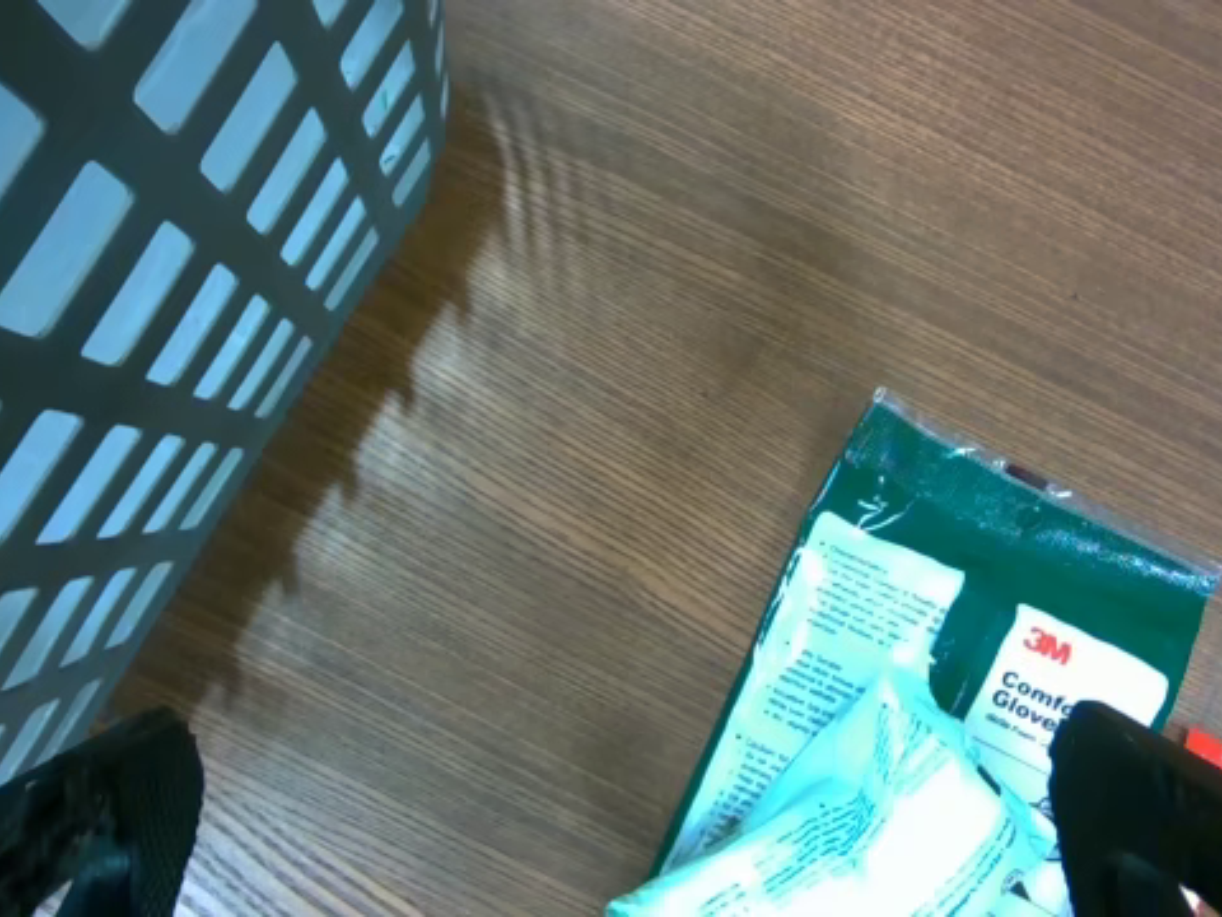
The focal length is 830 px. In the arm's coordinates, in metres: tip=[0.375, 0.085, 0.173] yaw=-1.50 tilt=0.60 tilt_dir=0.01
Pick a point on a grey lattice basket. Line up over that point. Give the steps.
Grey lattice basket: at (123, 174)
Where the gripper would land: (608, 637)
Gap right in the image ≈ -0.074 m
Gap up in the image ≈ 0.078 m
Image right, in the arm's axes = (cos(yaw), sin(yaw)) = (cos(-1.50), sin(-1.50)) = (0.071, -0.997)
Image up, in the arm's axes = (-sin(yaw), cos(yaw)) = (0.997, 0.071)
Move = gap right × image right + gap up × image up = -0.074 × (0.071, -0.997) + 0.078 × (0.997, 0.071) = (0.073, 0.079) m
New position = tip + move = (0.375, 0.085) + (0.073, 0.079) = (0.448, 0.164) m
Length of the move = √(0.073² + 0.079²) = 0.108 m
Lined up already (within 0.02 m)? 0.108 ≥ 0.02, so no
